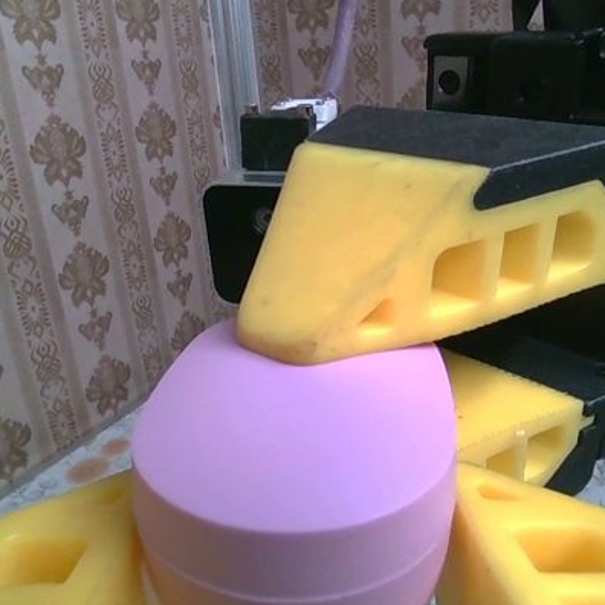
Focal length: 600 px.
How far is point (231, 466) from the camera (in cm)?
6.4
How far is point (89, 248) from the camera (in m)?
0.653
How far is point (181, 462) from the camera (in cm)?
6.6
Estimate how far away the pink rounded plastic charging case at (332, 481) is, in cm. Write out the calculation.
Real span: about 3.5 cm
Edge pixels: (135, 481), (454, 481)
Span in the image = 454 - 135 = 319 px
Depth = focal length * real span / span in the image = 600 * 3.5 / 319 = 6.6 cm
